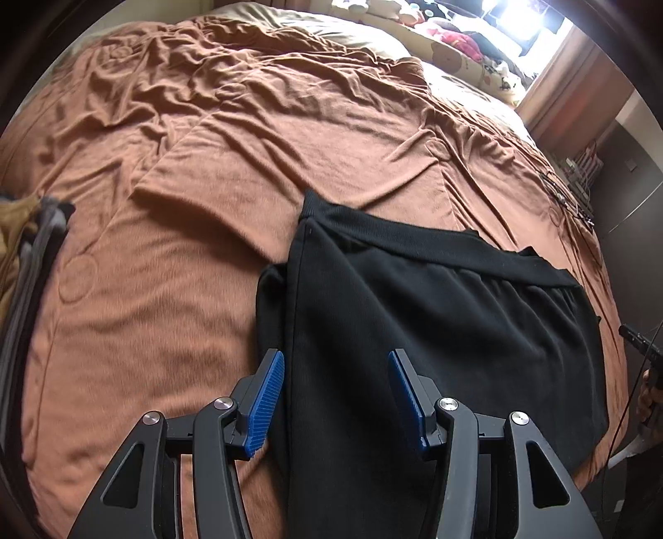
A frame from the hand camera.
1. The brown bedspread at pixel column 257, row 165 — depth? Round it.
26 cm
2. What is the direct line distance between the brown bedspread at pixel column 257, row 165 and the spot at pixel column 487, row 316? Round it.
29 cm
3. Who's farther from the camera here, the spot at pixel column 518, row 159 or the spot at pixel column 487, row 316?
the spot at pixel column 518, row 159
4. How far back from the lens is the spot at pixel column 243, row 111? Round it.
31 cm
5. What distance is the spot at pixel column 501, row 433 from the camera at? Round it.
6 cm
